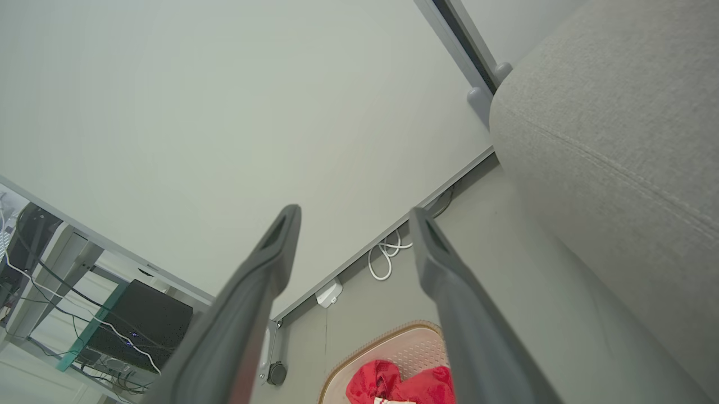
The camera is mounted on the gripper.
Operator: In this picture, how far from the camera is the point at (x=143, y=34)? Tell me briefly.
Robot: Roughly 51.1 cm.
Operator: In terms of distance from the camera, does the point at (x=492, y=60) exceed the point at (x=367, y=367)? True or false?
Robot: true
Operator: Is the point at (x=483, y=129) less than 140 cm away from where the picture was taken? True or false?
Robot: true
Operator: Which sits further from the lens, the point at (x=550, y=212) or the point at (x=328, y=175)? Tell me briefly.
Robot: That's the point at (x=328, y=175).
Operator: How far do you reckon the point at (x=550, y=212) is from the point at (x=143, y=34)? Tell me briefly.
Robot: About 76.0 cm.
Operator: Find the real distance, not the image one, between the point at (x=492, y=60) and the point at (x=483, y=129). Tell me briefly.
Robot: 16.1 cm
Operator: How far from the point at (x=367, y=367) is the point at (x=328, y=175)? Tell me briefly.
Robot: Estimated: 43.5 cm.
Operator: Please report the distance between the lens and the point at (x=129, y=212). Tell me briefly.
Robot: 69.5 cm, roughly.
